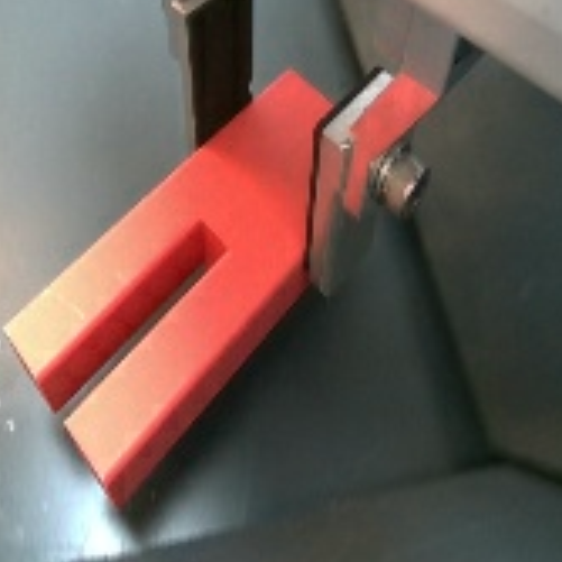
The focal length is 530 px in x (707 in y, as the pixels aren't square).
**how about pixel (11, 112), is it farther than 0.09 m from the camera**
yes

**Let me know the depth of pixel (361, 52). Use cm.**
20.5 cm or so.

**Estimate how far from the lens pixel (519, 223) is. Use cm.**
Looks like 14.8 cm.

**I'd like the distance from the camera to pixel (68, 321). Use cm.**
I'd estimate 13.0 cm.

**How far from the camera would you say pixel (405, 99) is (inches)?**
Its depth is about 4.5 in.

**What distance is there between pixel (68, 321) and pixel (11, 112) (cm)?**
Looks like 9.0 cm.

